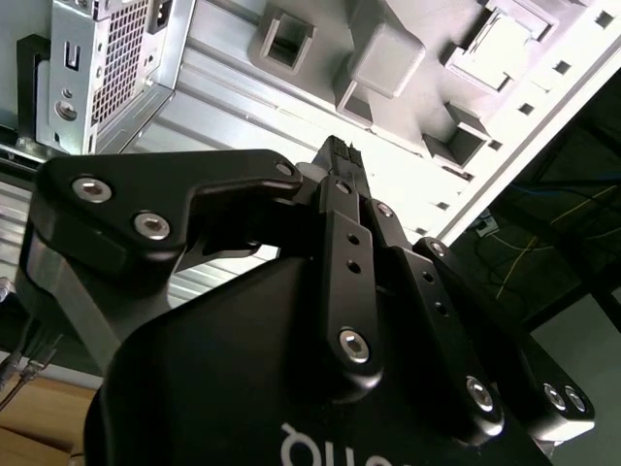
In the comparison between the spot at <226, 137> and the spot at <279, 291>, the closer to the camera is the spot at <279, 291>.
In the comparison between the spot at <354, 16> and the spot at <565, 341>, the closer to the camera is the spot at <354, 16>.
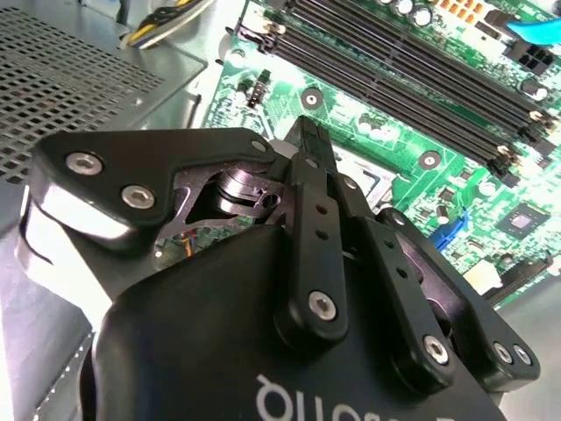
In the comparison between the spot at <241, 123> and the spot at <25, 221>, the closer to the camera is the spot at <25, 221>.
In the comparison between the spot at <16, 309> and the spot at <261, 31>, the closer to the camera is the spot at <16, 309>.
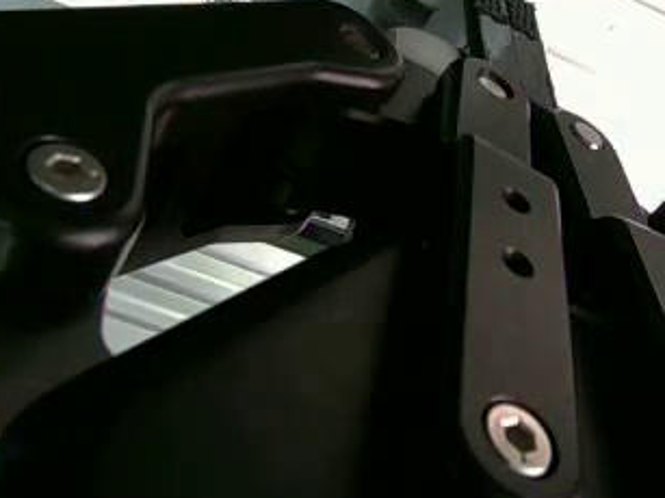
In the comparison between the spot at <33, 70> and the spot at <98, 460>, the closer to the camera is the spot at <98, 460>.
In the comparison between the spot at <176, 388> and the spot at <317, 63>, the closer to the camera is the spot at <176, 388>.
